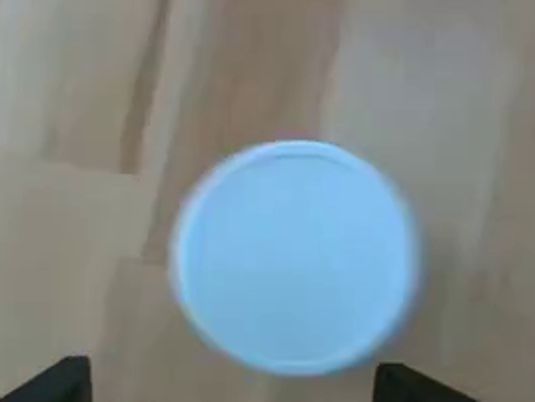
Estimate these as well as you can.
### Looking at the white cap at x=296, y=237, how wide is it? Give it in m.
0.036 metres wide.

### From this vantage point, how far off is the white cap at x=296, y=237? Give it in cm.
9.5 centimetres, roughly.

